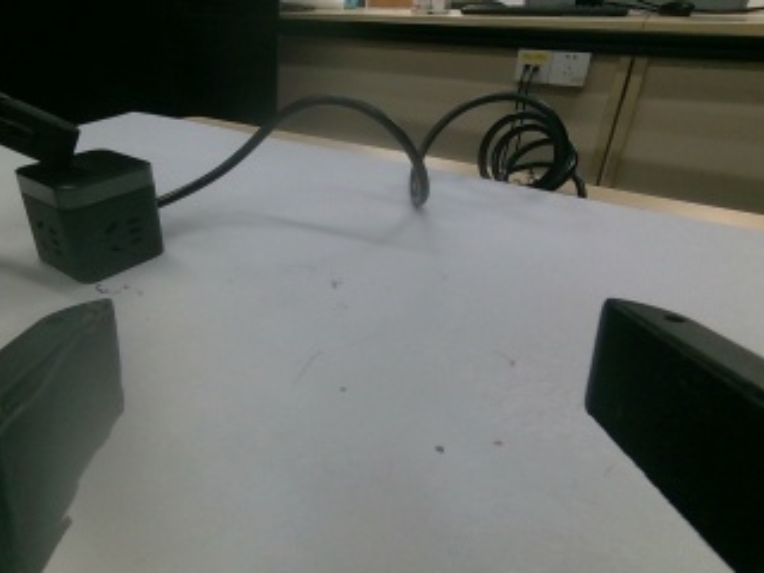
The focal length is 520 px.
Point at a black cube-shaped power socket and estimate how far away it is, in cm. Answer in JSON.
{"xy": [91, 196], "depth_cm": 27.4}
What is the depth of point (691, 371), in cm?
6.4
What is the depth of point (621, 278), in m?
0.29
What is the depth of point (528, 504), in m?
0.17
